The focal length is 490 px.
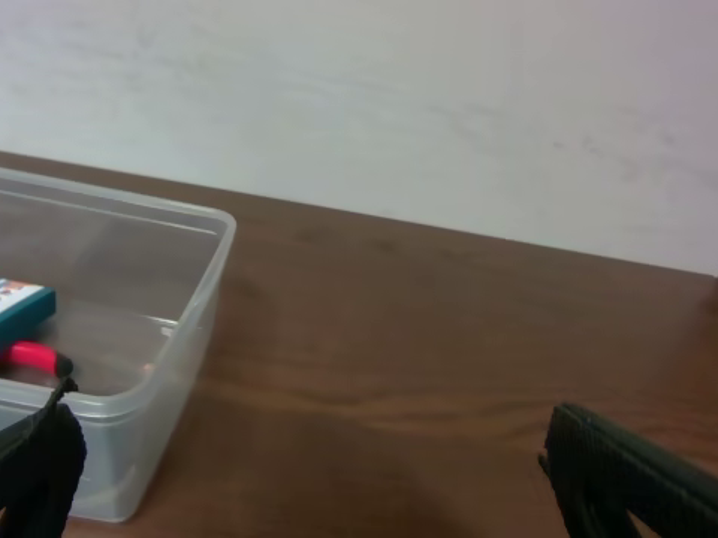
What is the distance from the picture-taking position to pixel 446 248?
58.9 cm

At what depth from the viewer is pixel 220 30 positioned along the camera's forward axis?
1.670 feet

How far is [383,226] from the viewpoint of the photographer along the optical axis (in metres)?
0.608

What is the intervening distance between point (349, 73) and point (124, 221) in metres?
0.321

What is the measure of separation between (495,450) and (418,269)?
232 millimetres

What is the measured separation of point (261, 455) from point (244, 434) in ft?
0.059

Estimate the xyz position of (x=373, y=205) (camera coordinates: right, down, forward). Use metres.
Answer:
(0.016, -0.081, 0.621)

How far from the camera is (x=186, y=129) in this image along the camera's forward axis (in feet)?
1.840

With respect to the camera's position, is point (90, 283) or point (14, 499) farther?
point (90, 283)

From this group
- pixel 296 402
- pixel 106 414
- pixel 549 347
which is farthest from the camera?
pixel 549 347

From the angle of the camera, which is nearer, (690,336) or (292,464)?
(292,464)

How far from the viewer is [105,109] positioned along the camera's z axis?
545 mm

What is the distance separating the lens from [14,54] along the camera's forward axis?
0.508 metres

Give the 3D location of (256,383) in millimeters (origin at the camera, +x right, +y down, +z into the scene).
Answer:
(-72, 80, 332)

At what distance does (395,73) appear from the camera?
1.777 feet

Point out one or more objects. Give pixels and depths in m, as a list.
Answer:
- table (436, 372): 0.387 m
- container (192, 323): 0.234 m

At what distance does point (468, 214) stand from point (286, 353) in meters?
0.354

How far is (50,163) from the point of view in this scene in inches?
22.04
